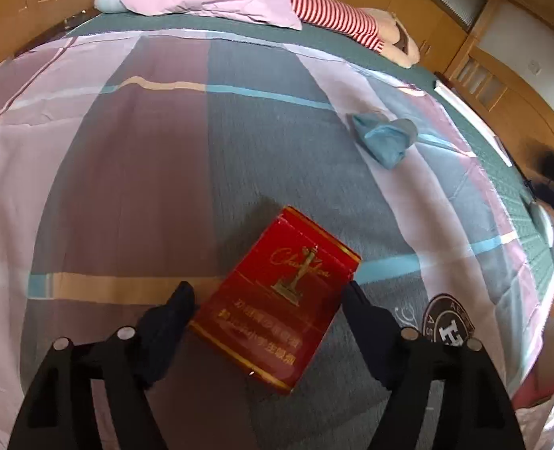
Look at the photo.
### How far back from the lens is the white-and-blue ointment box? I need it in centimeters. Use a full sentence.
I can't tell, because I don't see any white-and-blue ointment box.

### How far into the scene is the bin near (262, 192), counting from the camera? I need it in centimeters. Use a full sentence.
I don't see the bin anywhere in the frame.

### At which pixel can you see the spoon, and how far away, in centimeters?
I can't tell, because I don't see any spoon.

### Estimate the distance between the camera and point (256, 294). I need it in centimeters. Use a full sentence.
The depth of point (256, 294) is 10.7 centimetres.

### Need to know how much deeper point (394, 85) is than the striped bedspread near (117, 189). I need it in centimeters. Use a full sentence.
Taking the striped bedspread near (117, 189) as the reference, point (394, 85) is farther away by 33.4 centimetres.

### Distance from camera: which is greater, point (428, 333) or the crumpled light blue tissue? Use a full sentence.
As for point (428, 333) and the crumpled light blue tissue, the farther away is the crumpled light blue tissue.

### Using depth, how far is point (454, 109) from the round dark logo near (450, 325)? I need it in centimeters. Use a full sentence.
The round dark logo near (450, 325) lies at a distance from point (454, 109) of about 97.2 centimetres.

### Locate the red cigarette pack with one point.
(281, 305)

